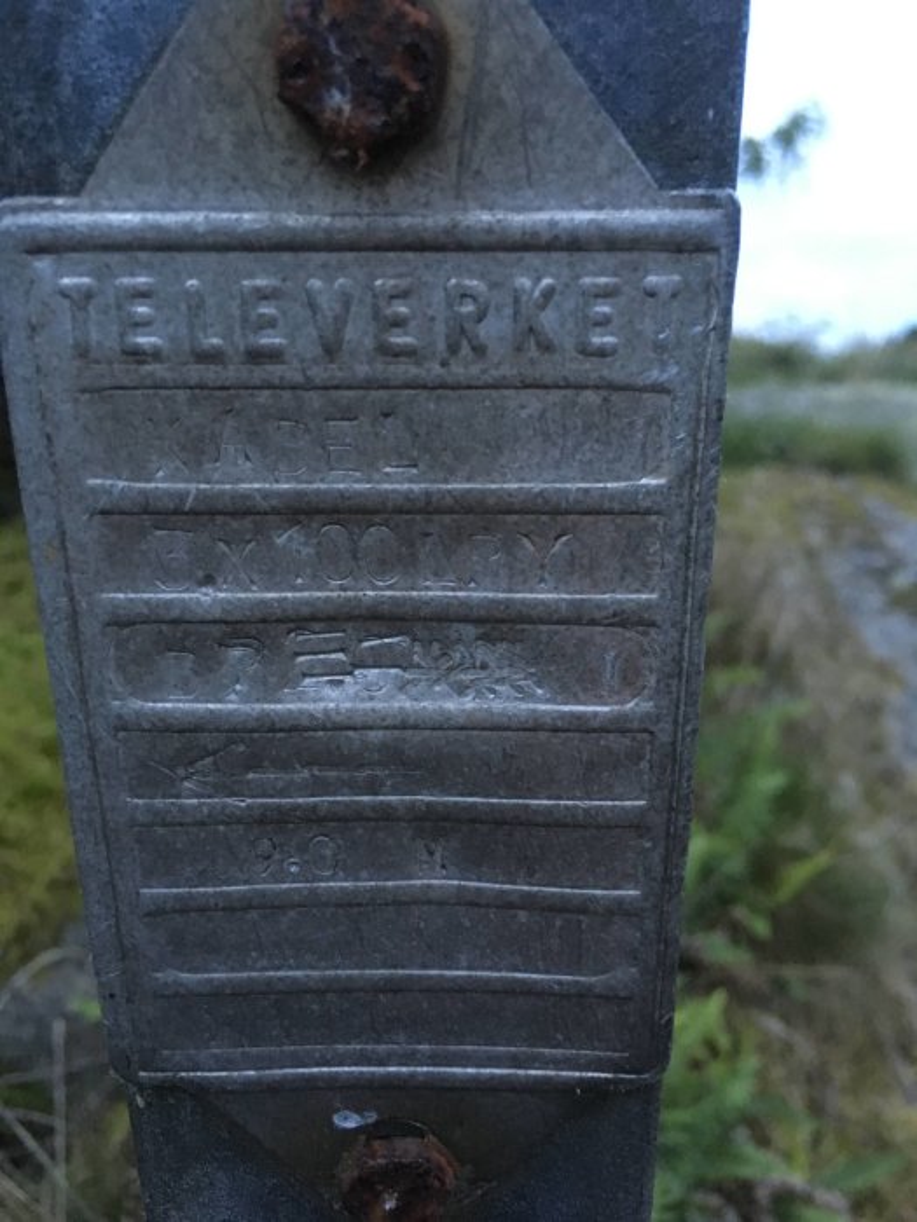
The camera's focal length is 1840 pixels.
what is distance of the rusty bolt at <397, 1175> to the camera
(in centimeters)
About 23.1 cm

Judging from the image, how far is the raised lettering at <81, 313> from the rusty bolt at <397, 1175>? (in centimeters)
About 11.3 cm

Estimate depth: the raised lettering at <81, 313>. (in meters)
About 0.197 m

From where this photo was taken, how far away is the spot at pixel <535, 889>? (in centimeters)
About 22.0 cm

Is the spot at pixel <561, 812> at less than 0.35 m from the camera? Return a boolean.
True

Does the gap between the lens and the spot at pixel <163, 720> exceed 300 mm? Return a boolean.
False

